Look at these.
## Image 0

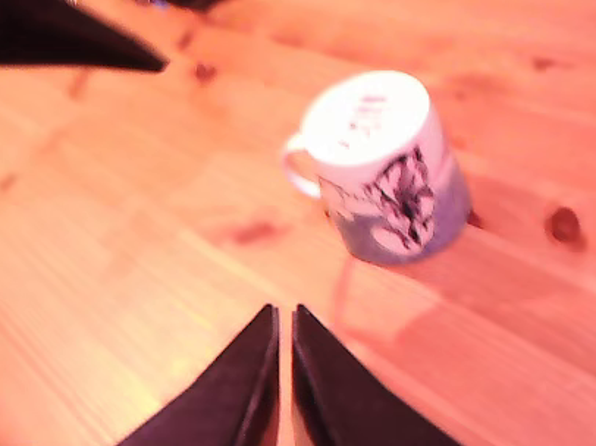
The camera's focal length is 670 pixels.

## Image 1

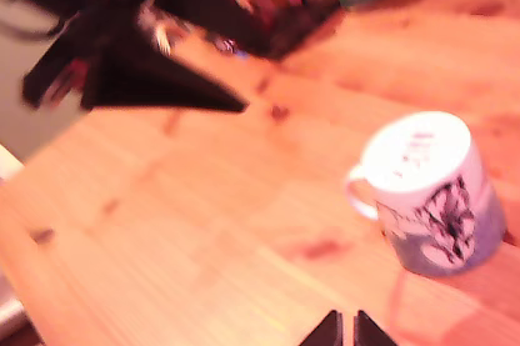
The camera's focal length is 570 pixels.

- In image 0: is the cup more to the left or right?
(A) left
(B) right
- B
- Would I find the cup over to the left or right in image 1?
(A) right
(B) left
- A
